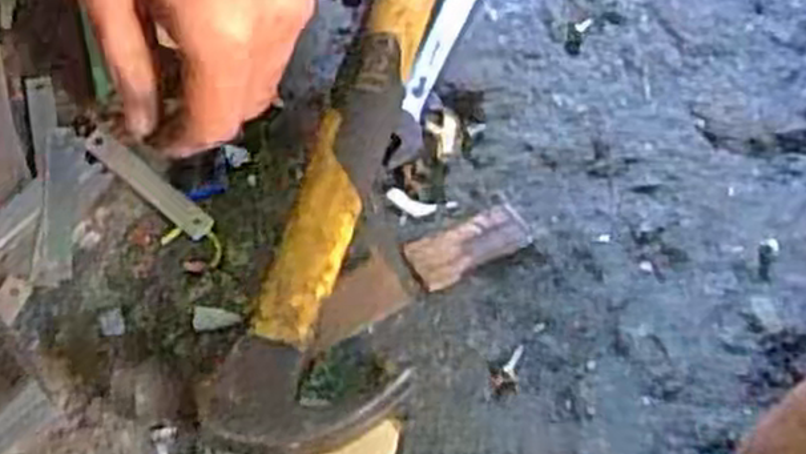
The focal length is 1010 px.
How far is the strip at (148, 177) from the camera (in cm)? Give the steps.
Edges: (89, 132), (210, 236)
Physical span ~ 6.4 cm
Apparent span = sqrt((210 - 89)**2 + (236 - 132)**2) = 160 px
Depth = focal length * physical span / apparent span = 1010 * 6.4 / 160 = 40.4 cm
